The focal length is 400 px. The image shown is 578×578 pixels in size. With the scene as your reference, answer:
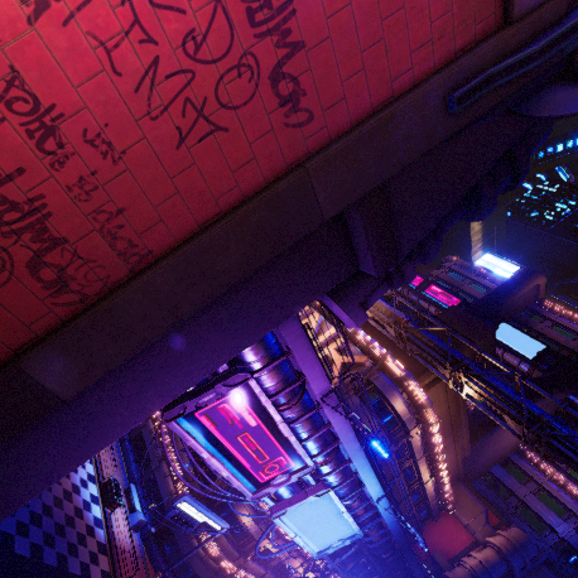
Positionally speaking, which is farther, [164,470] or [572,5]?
[164,470]

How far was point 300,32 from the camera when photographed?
6935mm

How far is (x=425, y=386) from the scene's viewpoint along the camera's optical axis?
108 ft

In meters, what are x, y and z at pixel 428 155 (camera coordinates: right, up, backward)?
(3.46, 3.31, -11.05)

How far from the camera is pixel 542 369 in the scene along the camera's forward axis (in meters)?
55.0

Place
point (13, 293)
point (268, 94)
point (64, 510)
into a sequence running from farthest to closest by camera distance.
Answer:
1. point (64, 510)
2. point (268, 94)
3. point (13, 293)

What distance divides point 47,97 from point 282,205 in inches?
159

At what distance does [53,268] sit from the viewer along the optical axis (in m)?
6.43

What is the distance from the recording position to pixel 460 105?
28.7ft

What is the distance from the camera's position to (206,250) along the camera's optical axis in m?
7.39

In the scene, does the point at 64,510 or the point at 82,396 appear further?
the point at 64,510

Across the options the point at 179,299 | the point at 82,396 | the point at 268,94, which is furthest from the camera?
the point at 82,396

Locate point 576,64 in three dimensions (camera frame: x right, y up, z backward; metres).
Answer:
(6.11, 4.76, -9.92)

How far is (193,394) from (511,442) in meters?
52.2

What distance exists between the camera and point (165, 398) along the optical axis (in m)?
9.92

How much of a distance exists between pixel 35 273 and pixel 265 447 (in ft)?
35.4

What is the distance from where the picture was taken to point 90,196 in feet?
20.6

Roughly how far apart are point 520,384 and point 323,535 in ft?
44.1

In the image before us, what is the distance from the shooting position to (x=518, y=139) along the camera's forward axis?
492 inches

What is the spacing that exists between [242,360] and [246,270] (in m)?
5.65

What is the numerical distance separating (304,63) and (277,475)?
1429 cm

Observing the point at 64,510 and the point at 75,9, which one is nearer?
the point at 75,9

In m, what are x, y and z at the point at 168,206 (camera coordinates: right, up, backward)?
(-2.13, 1.41, -7.00)
